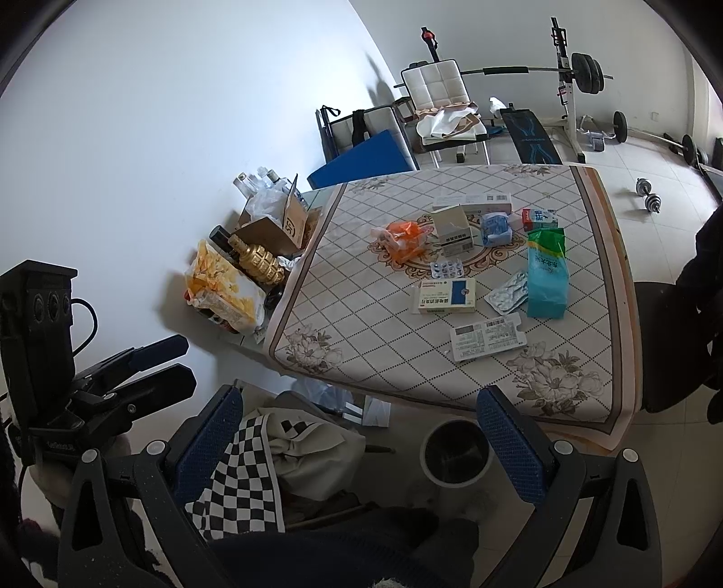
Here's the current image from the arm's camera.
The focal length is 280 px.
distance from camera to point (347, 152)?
117 centimetres
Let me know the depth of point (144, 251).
63 centimetres
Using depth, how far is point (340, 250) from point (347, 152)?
69 centimetres
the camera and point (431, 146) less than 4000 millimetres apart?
Yes
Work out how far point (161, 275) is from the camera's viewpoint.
69 centimetres
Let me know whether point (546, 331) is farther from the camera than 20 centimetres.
Yes
